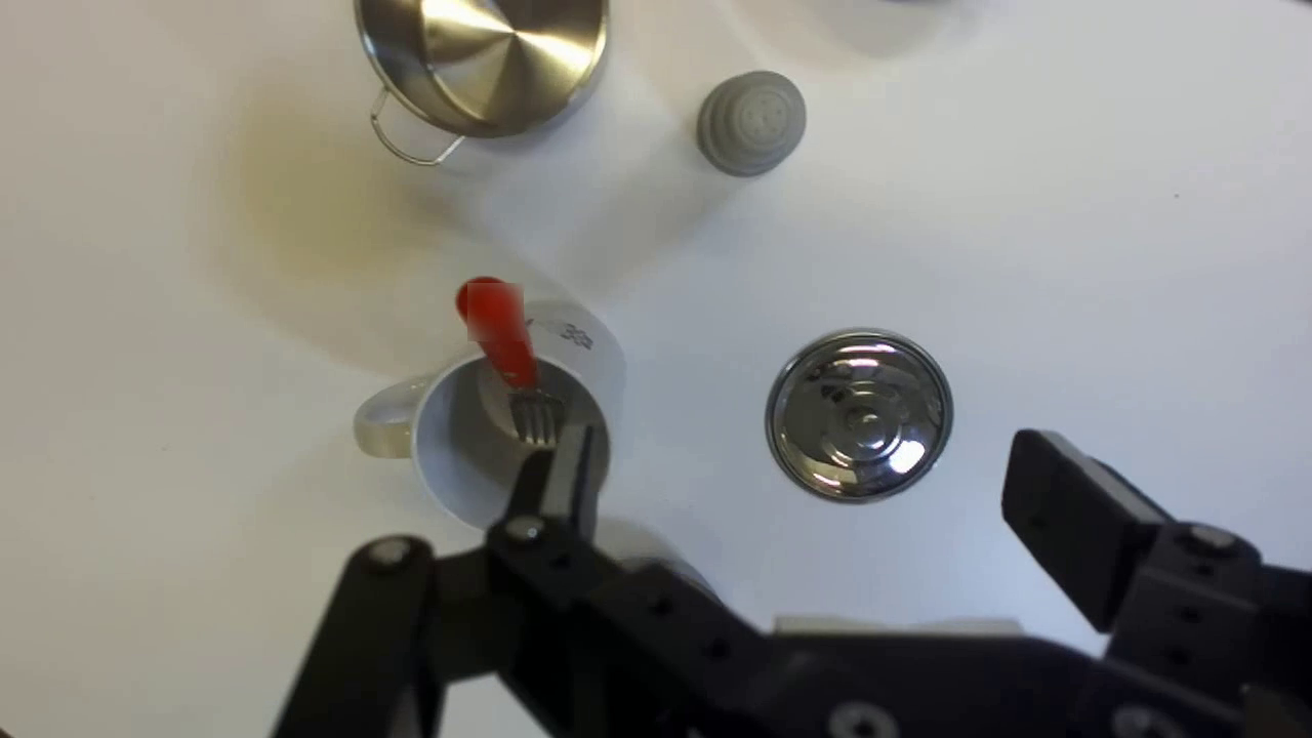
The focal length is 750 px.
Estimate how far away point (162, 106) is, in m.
0.367
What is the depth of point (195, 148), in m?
0.371
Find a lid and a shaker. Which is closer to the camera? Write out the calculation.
Lid: at (861, 414), depth ≈ 39.4 cm
Shaker: at (754, 124), depth ≈ 28.7 cm
Depths: 28.7 < 39.4
Answer: shaker
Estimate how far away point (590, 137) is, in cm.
36.4
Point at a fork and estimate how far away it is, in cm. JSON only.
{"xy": [516, 361], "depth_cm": 24.8}
